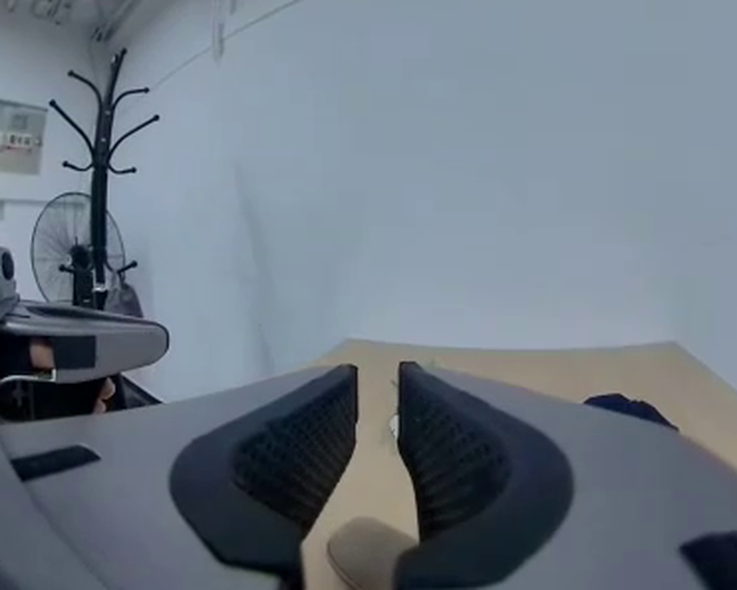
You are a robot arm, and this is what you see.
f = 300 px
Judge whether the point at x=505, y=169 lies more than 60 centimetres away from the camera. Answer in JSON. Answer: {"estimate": true}
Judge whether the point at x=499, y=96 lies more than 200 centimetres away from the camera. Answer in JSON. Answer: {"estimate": false}
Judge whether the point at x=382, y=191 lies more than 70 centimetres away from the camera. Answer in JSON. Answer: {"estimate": true}
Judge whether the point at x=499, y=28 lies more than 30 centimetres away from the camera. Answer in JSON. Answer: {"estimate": true}
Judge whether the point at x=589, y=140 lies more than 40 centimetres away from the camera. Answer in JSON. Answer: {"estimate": true}
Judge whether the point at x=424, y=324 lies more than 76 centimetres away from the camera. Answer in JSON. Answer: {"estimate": true}
